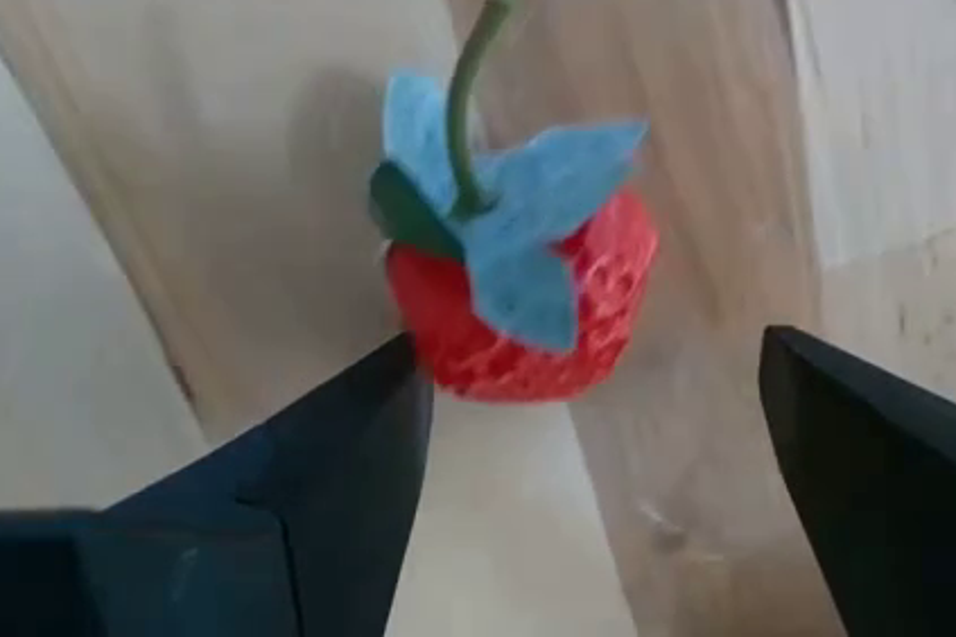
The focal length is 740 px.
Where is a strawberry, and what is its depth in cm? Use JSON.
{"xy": [516, 229], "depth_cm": 8.1}
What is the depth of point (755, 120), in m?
0.10
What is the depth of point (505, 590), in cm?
12.7
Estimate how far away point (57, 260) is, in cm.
9.3
